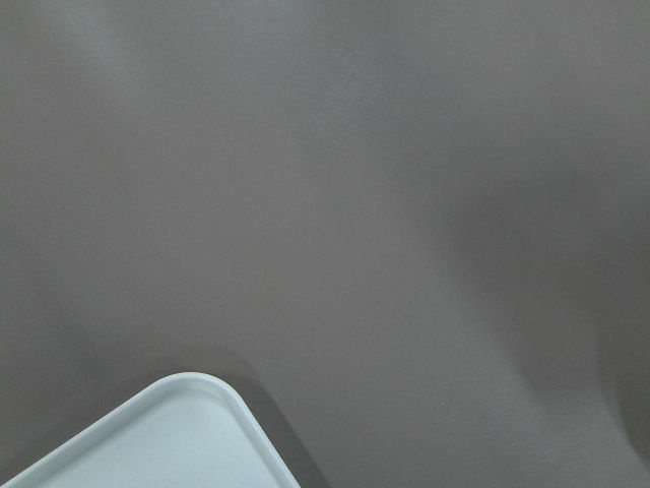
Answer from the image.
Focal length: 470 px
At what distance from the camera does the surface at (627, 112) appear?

I'd say 34.4 centimeters.

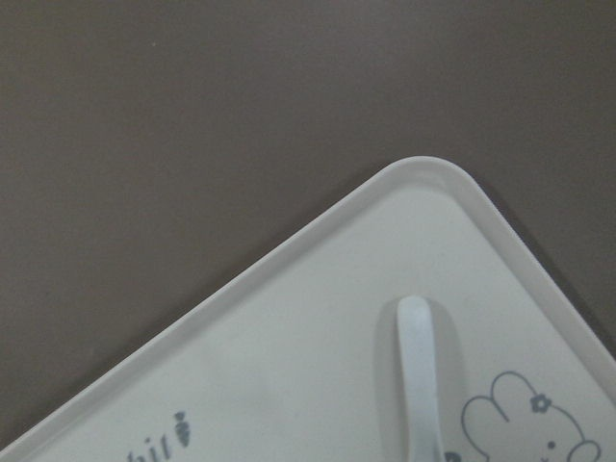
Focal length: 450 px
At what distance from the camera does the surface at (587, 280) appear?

I'd say 24.0 centimeters.

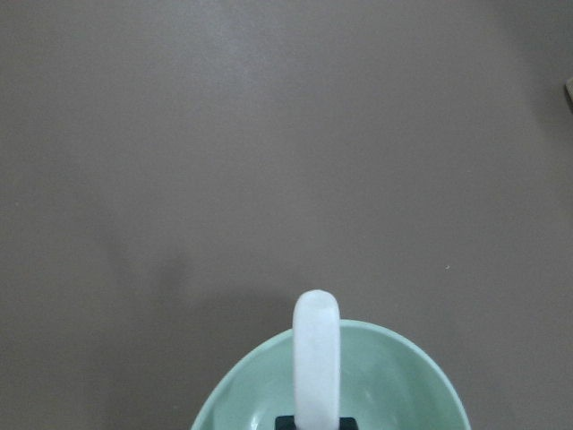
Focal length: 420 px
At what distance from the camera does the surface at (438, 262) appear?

I'd say 27.0 centimeters.

